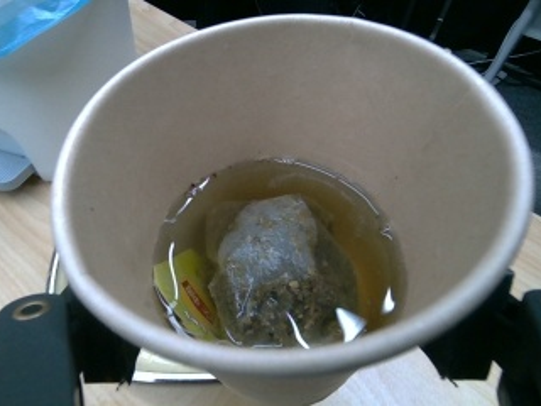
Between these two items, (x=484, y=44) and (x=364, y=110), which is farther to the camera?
(x=484, y=44)

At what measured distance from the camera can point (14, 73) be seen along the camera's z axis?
25.7 cm

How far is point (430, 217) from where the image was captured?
9.1 cm

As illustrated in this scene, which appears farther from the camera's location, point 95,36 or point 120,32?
point 120,32

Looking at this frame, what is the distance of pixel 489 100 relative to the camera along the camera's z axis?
0.07 meters

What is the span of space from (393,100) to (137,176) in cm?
6.7

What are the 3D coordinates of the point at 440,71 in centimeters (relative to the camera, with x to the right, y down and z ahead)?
(3.6, -2.8, 8.2)

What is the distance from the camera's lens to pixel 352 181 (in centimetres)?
12.7

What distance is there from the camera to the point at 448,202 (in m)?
0.09

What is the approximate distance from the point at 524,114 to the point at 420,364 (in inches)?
73.13

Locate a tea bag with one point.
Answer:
[278,261]

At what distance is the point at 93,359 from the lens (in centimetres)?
6.9

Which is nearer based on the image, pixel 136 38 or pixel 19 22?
pixel 19 22

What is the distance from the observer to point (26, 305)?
64 mm

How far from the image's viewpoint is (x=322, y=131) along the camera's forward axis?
0.12 meters

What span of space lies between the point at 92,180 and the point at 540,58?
7.479 ft

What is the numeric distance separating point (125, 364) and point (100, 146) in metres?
0.05

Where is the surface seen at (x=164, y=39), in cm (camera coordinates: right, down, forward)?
(-16.5, -25.5, 55.9)
